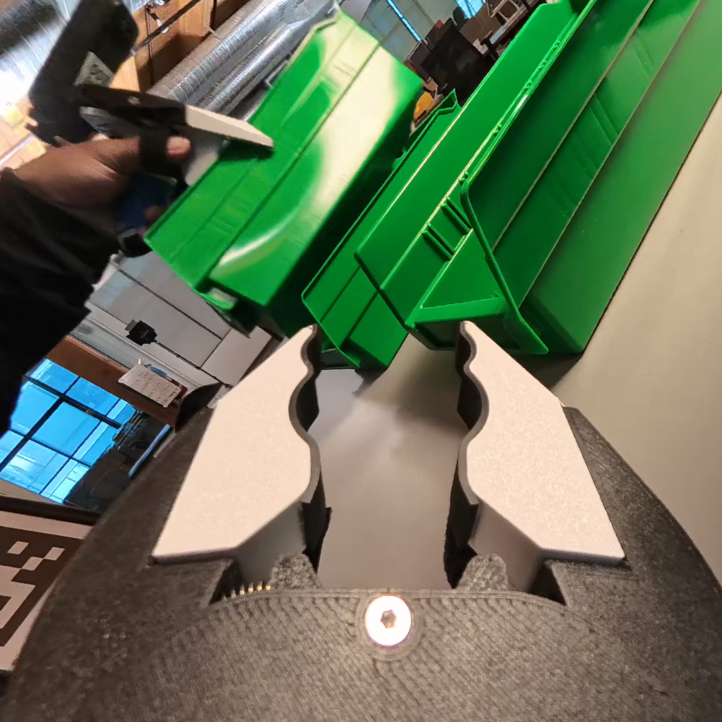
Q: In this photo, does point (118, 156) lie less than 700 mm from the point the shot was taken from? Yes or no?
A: Yes
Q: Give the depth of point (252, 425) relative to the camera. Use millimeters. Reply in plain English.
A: Point (252, 425) is at a depth of 88 mm.
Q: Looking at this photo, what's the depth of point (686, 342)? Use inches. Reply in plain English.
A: Point (686, 342) sits 5.4 in from the camera.
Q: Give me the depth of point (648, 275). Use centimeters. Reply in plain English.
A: The range from the camera to point (648, 275) is 17.2 cm.
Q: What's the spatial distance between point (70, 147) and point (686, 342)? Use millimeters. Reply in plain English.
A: The vector from point (70, 147) to point (686, 342) has a length of 428 mm.
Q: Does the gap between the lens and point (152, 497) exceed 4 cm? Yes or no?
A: Yes
